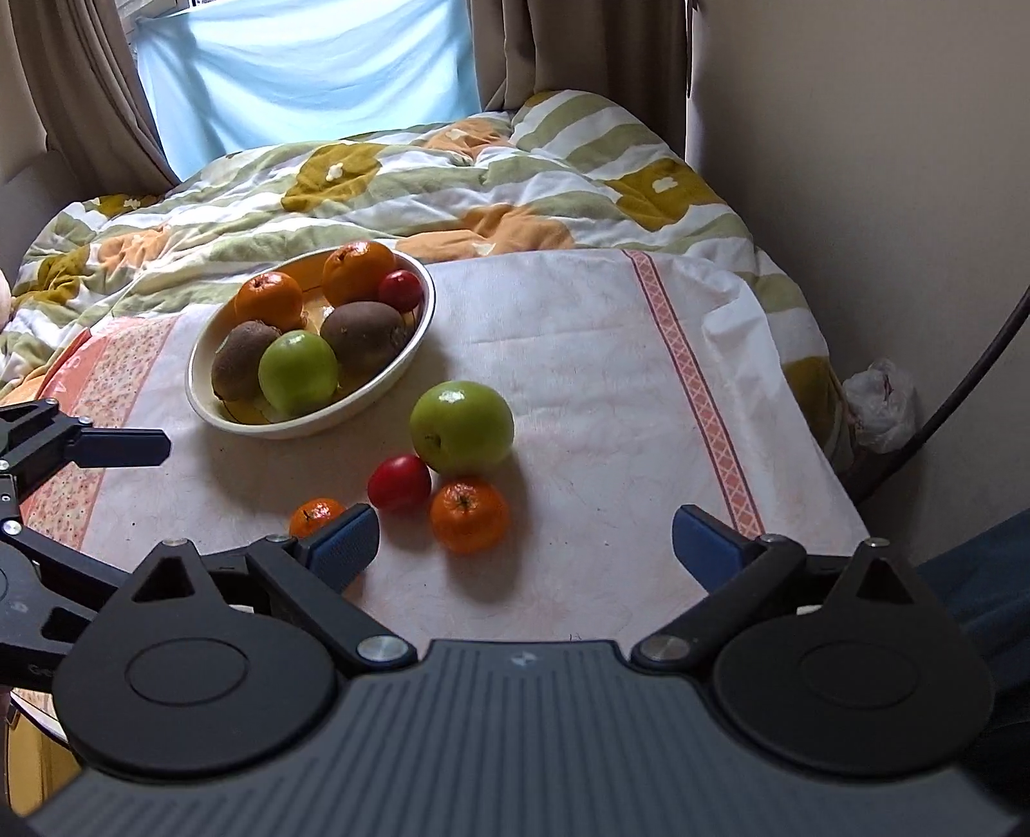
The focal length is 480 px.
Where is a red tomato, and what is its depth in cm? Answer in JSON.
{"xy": [402, 483], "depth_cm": 24.3}
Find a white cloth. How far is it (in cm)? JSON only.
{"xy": [606, 349], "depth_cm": 32.9}
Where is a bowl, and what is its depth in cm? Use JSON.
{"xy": [306, 268], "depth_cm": 38.3}
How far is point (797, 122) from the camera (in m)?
0.733
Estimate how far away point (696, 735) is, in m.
0.039
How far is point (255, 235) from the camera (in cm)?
81.3
